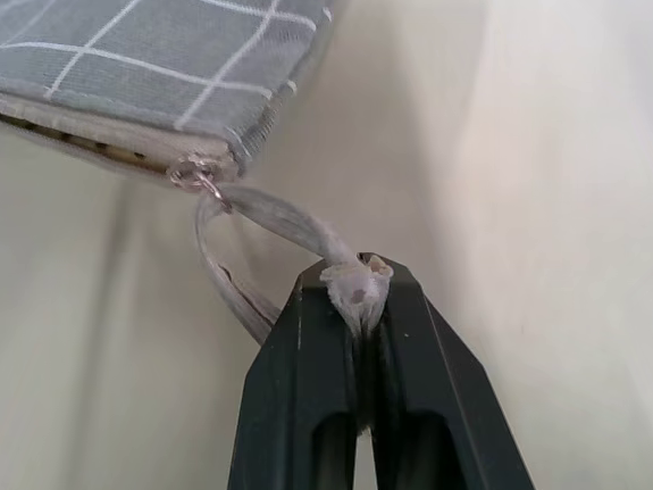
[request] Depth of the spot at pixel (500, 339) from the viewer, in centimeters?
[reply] Approx. 10.7 cm
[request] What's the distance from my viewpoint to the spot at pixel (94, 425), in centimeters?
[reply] Approx. 12.1 cm
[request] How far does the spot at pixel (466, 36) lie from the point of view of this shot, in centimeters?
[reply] Approx. 15.3 cm
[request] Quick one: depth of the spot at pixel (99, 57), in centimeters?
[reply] Approx. 10.5 cm
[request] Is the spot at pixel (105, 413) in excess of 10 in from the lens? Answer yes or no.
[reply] No
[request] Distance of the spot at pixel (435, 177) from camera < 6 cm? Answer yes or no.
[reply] No
